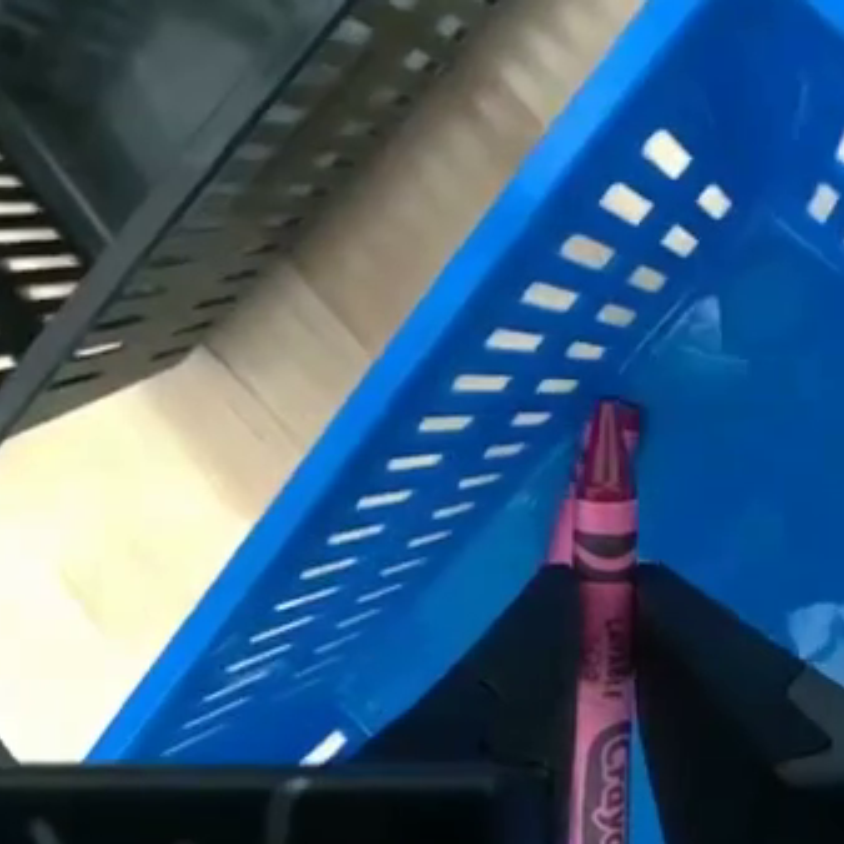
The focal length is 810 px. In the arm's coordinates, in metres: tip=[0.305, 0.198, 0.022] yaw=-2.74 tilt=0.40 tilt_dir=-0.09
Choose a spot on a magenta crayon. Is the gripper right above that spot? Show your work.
Magenta crayon: pixel (603, 495)
Spot straight below the gripper: (654, 538)
Gap right in the image ≈ 0.000 m
Gap up in the image ≈ 0.014 m
Image right, in the arm's axes = (cos(yaw), sin(yaw)) = (cos(-2.74), sin(-2.74)) = (-0.920, -0.391)
Image up, in the arm's axes = (-sin(yaw), cos(yaw)) = (0.391, -0.920)
Move = gap right · image right + gap up · image up = 0.000 · (-0.920, -0.391) + 0.014 · (0.391, -0.920) = (0.005, -0.013) m
New position = tip + move = (0.305, 0.198) + (0.005, -0.013) = (0.310, 0.185) m
Length of the move = √(0.005² + (-0.013)²) = 0.014 m
Lined up (within 0.02 m)? 0.014 < 0.02, so yes
